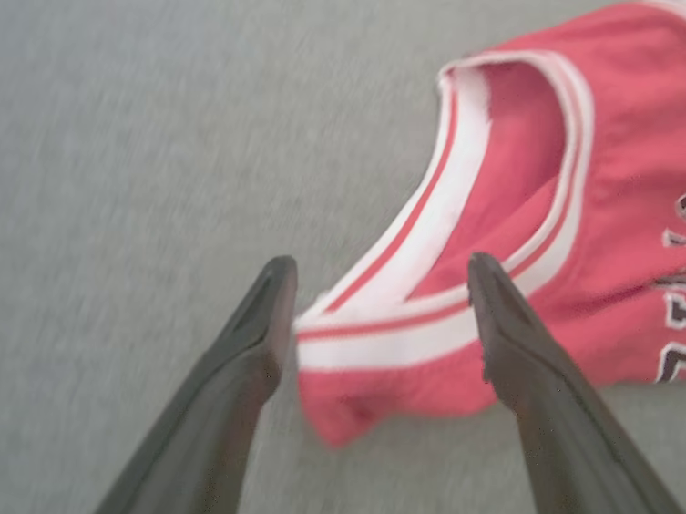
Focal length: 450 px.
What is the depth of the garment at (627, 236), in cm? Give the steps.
Real size ≈ 16.9 cm
Edges: (626, 4), (629, 380)
Apparent size = sqrt((629 - 626)^2 + (380 - 4)^2) = 376 px
Depth = focal length * real size / apparent size = 450 * 16.9 / 376 = 20.2 cm
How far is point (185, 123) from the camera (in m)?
0.17
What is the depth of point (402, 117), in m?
0.20
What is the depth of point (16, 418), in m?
0.12
